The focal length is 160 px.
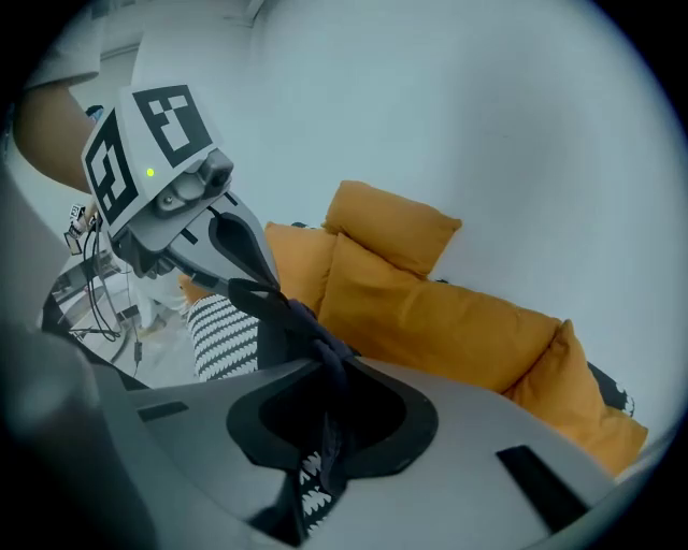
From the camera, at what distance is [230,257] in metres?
0.117

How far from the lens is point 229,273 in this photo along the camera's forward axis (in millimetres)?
112

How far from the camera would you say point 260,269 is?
154 millimetres

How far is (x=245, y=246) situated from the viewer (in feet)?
0.489

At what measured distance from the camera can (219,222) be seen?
126 mm

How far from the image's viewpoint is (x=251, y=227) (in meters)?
0.148

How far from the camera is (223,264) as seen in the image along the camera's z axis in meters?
0.110
